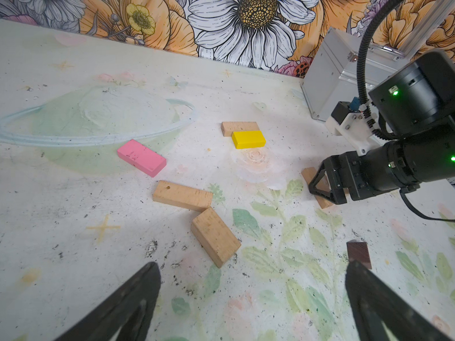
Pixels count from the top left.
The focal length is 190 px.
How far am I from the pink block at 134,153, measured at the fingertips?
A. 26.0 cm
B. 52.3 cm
A
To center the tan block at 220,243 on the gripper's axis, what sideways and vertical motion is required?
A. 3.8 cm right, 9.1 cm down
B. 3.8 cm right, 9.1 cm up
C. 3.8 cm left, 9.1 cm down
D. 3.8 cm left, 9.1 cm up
C
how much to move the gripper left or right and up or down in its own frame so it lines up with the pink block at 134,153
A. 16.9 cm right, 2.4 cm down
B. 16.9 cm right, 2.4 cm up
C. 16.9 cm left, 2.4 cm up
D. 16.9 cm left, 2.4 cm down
D
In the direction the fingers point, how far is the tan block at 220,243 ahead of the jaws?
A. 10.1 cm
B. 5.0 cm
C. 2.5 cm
A
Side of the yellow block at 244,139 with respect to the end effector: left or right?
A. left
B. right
A
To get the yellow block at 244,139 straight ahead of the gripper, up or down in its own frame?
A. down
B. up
A
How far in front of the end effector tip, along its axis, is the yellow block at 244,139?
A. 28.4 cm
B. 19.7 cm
A
